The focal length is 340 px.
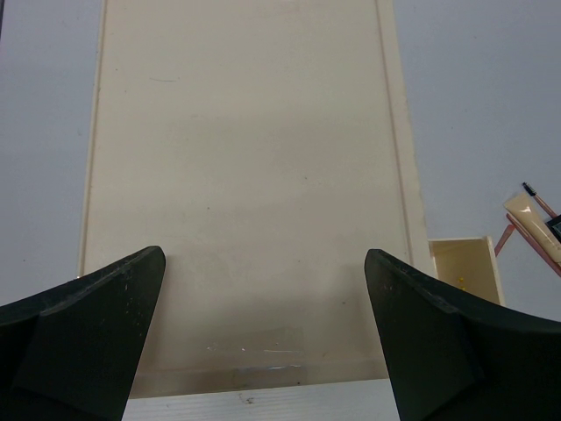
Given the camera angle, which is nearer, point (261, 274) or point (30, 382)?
point (30, 382)

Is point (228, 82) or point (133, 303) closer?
point (133, 303)

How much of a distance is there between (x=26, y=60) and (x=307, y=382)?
49.8cm

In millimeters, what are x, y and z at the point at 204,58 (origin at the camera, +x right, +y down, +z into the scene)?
(-40, -87, 189)

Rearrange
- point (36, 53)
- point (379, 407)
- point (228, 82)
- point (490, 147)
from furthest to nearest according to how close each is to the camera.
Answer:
point (490, 147) > point (36, 53) > point (379, 407) > point (228, 82)

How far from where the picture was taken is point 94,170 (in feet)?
0.548

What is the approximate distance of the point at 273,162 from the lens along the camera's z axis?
0.587 ft

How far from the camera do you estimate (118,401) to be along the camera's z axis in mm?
108

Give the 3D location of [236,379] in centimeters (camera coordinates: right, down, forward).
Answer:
(-1.8, 7.3, 15.1)

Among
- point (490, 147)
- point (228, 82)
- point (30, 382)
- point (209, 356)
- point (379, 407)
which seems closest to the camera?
point (30, 382)

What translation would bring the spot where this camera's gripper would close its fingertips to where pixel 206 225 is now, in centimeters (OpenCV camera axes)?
(-2.9, -1.2, 1.8)

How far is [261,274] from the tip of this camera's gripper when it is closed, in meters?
0.019

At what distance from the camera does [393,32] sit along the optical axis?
0.673ft

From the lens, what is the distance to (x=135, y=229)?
0.533 ft

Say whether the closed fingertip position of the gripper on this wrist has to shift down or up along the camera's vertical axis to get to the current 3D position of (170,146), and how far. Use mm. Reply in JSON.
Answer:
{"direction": "up", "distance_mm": 52}

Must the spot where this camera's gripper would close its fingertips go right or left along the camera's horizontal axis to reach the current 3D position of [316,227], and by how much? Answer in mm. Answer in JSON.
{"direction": "right", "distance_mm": 26}

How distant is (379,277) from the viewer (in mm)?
133

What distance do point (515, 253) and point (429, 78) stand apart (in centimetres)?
26.5

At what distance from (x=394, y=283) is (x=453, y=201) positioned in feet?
1.252

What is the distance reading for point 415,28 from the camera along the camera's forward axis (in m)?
0.502

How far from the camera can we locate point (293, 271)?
0.545 feet

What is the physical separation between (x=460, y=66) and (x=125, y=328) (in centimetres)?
56.0

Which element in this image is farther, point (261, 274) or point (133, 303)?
point (261, 274)

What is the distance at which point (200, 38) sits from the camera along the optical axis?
19.2 cm

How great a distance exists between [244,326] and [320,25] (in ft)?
0.573

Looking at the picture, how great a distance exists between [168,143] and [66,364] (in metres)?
0.120

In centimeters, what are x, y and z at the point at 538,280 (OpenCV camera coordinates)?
(33.6, 8.2, 43.3)
